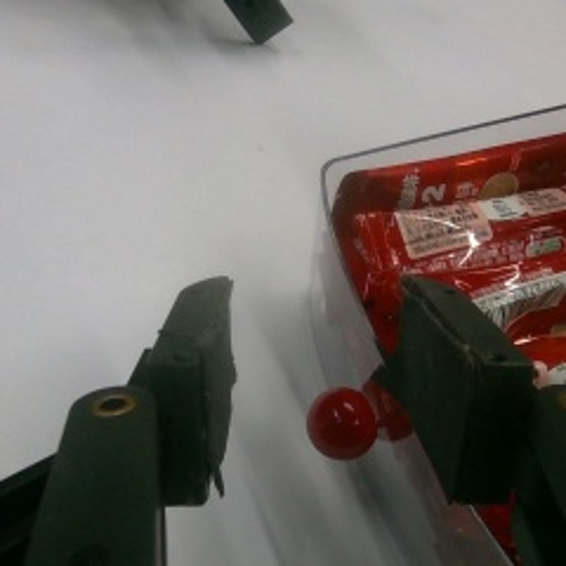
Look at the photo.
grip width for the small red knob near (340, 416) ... 13 mm
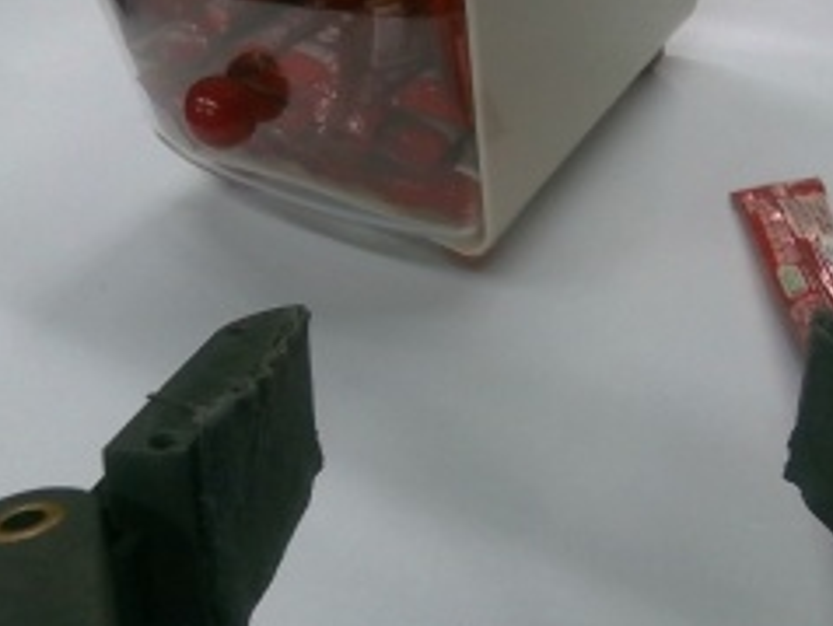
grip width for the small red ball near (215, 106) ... 14 mm
